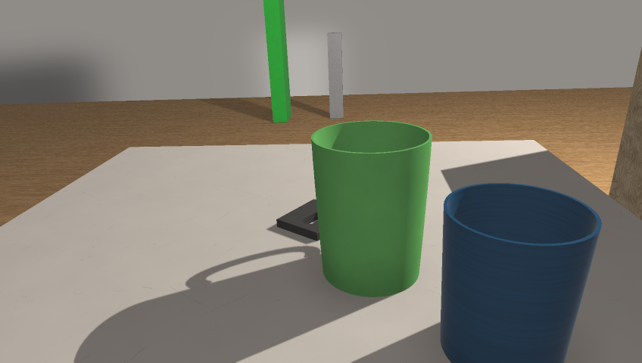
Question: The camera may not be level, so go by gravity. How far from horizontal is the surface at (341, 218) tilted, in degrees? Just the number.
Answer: 88

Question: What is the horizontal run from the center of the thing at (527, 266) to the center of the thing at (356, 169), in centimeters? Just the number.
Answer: 13.3

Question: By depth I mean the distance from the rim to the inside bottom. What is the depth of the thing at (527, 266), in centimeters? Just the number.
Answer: 10.2

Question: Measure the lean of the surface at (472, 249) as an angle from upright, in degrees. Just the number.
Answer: 2

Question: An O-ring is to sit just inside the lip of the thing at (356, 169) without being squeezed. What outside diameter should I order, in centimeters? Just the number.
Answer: 9.5

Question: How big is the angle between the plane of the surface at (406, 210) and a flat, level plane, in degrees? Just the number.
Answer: 88

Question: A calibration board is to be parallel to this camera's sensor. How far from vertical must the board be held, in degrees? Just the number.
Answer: 22

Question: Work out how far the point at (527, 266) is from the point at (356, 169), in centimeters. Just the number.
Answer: 13.4

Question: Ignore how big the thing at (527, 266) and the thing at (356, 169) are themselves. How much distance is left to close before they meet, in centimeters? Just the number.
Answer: 3.9

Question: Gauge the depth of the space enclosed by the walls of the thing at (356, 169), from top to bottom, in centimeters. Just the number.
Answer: 12.7

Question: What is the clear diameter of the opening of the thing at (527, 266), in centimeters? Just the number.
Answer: 8.5

